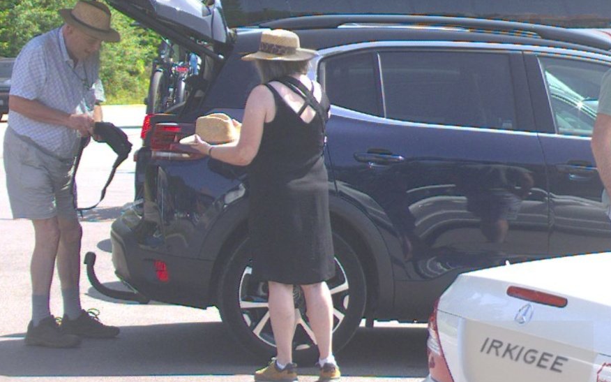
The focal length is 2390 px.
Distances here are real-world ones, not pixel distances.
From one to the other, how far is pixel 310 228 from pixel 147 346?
1901 millimetres

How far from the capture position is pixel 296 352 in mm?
10619

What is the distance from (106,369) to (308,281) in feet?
4.37

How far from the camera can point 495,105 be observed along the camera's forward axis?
1235 cm

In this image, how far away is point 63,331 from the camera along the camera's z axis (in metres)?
12.0

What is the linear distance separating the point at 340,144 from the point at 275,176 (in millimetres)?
334

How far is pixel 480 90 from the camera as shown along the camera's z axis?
12.5 metres

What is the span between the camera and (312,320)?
427 inches

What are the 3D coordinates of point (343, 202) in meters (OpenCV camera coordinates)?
(0.17, 0.05, 10.64)

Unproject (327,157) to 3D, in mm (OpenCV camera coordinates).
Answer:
(98, -146, 10594)

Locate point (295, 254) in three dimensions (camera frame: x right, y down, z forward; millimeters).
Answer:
(-43, 277, 10577)

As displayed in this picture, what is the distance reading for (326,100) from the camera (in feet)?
34.4

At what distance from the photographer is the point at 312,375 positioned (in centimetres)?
1063

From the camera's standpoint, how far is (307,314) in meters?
10.6

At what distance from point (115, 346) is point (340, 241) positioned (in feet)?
6.53

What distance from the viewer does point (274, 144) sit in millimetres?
10518

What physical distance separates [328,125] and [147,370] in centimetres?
162
